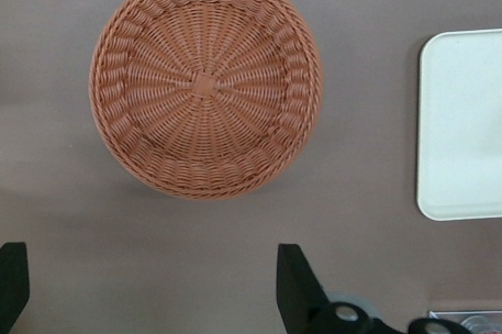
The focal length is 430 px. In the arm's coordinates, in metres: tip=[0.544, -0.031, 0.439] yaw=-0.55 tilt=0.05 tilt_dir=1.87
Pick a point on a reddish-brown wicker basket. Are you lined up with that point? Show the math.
Reddish-brown wicker basket: at (204, 77)
Spot straight below the gripper: (188, 110)
Offset right in the image ≈ 0.022 m
Offset up in the image ≈ 0.045 m
Image right, in the arm's axes = (cos(yaw), sin(yaw)) = (cos(-0.55), sin(-0.55)) = (0.853, -0.523)
Image up, in the arm's axes = (-sin(yaw), cos(yaw)) = (0.523, 0.853)
Move = offset right × image right + offset up × image up = 0.022 × (0.853, -0.523) + 0.045 × (0.523, 0.853) = (0.042, 0.027) m
Goal = tip + move = (0.544, -0.031) + (0.042, 0.027) = (0.586, -0.004) m
Distance to move = √(0.042² + 0.027²) = 0.050 m
Lined up (within 0.02 m)? 0.050 ≥ 0.02, so no
